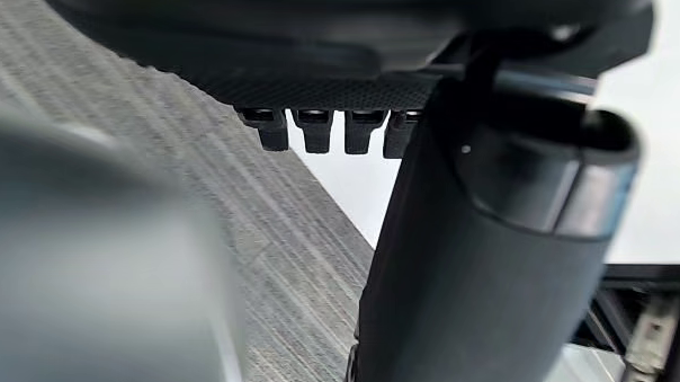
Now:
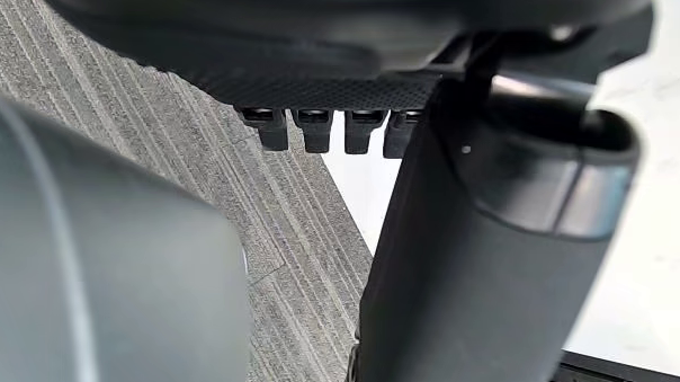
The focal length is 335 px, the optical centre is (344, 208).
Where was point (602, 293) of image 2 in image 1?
hidden
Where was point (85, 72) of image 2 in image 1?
[35, 101]
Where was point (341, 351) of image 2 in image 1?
[339, 307]
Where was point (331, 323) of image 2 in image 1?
[325, 286]
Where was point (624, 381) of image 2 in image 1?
hidden
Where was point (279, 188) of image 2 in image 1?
[251, 174]
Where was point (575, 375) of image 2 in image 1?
hidden
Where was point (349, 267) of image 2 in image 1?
[331, 233]
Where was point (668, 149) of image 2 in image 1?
hidden
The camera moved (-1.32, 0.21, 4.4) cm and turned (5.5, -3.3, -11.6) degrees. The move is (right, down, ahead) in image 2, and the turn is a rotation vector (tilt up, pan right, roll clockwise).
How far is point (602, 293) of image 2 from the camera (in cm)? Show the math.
Same point in image 1: hidden, so can't triangulate
Depth by eye ≈ 30.1 cm
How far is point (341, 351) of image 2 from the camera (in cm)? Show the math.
Same point in image 1: (339, 307)
Lens distortion: small
Corrected for the turn = (339, 307) rotated by (-5.5, 3.3, 11.6) degrees = (335, 342)
Parallax in y = 342 − 351 = -9 px, too small to triangulate
Depth by eye ≈ 58.4 cm
